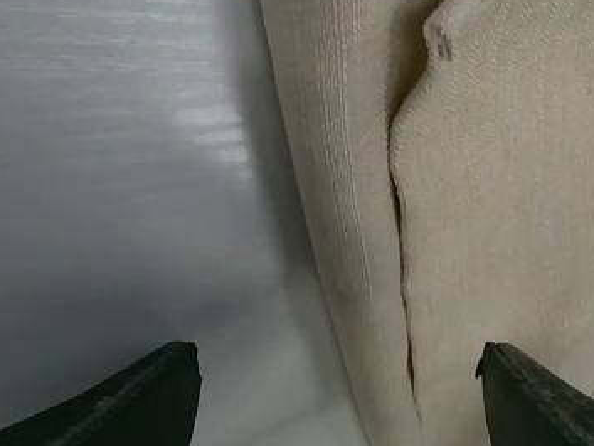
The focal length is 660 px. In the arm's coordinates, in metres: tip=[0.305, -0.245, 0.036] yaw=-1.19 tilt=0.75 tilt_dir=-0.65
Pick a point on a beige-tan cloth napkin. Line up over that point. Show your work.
Beige-tan cloth napkin: pixel (534, 66)
Going straight down, the gripper lands at: (277, 305)
Gap right in the image ≈ 0.082 m
Gap up in the image ≈ 0.048 m
Image right, in the arm's axes = (cos(yaw), sin(yaw)) = (cos(-1.19), sin(-1.19)) = (0.372, -0.928)
Image up, in the arm's axes = (-sin(yaw), cos(yaw)) = (0.928, 0.372)
Move = gap right × image right + gap up × image up = 0.082 × (0.372, -0.928) + 0.048 × (0.928, 0.372) = (0.075, -0.058) m
Goal = tip + move = (0.305, -0.245) + (0.075, -0.058) = (0.380, -0.303) m
Length of the move = √(0.075² + (-0.058)²) = 0.095 m
Lined up already (within 0.02 m)? 0.095 ≥ 0.02, so no
